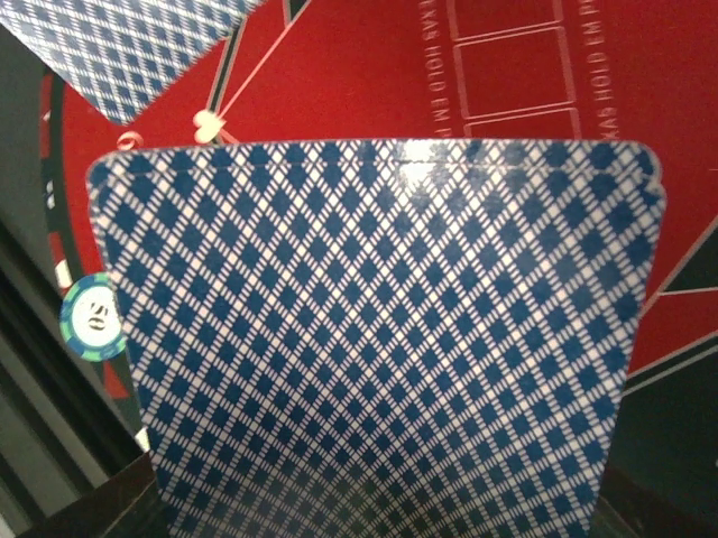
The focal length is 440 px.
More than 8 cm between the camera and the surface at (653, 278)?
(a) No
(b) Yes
b
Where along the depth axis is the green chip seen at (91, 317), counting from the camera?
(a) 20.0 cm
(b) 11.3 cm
a
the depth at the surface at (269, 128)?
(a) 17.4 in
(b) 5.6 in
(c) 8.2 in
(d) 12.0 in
c
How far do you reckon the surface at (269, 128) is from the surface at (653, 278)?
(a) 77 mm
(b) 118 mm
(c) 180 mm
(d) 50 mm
c
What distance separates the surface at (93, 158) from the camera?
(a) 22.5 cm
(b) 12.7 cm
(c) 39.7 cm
a
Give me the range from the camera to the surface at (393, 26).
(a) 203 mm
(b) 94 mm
a
